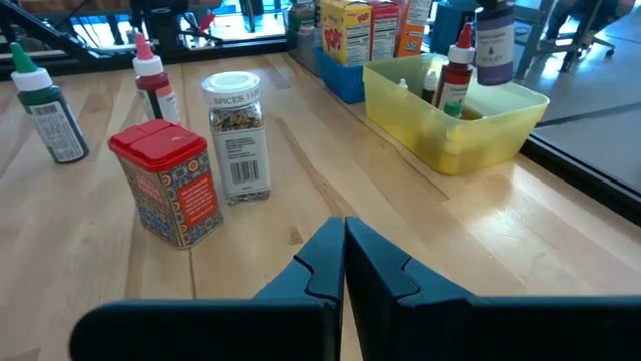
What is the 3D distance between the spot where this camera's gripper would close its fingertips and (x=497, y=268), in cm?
18.7

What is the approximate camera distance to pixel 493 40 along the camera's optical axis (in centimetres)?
32.0

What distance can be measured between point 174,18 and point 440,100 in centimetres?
49.8

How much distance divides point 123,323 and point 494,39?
0.38 metres

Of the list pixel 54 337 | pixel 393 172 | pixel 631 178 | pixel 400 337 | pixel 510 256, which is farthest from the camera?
pixel 631 178

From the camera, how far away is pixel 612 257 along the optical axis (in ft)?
0.82

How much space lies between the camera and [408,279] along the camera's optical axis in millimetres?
66

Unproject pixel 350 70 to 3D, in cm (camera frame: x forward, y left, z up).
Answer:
(44.6, -4.3, 15.0)

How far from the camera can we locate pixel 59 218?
0.28 metres

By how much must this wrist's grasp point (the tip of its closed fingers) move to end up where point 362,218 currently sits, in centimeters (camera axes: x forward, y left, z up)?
(17.6, -2.7, -1.4)

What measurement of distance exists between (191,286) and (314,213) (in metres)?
0.12

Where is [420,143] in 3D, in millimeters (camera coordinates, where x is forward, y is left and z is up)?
(351, -109, 40)

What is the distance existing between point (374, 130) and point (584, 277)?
9.95 inches

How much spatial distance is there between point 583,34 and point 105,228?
11.927ft

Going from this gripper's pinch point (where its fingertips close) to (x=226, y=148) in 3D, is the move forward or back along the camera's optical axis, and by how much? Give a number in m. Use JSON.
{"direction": "forward", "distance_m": 0.154}

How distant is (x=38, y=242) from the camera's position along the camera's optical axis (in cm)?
26.2

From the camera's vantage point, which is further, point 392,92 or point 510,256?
point 392,92

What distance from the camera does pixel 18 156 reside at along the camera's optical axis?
363 millimetres

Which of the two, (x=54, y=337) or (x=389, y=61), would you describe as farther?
(x=389, y=61)

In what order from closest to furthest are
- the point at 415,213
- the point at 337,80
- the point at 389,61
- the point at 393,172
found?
the point at 415,213 < the point at 393,172 < the point at 389,61 < the point at 337,80

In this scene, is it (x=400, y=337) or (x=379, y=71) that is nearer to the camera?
(x=400, y=337)

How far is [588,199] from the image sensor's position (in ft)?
1.00

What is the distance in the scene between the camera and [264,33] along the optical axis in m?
0.70

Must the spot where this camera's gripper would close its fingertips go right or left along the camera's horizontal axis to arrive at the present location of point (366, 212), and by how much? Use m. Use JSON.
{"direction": "right", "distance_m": 0.032}

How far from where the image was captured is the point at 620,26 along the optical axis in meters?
3.38

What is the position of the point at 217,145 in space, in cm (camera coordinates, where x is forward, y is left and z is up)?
(26.5, 8.2, 2.8)

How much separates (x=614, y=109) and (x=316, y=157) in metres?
2.97
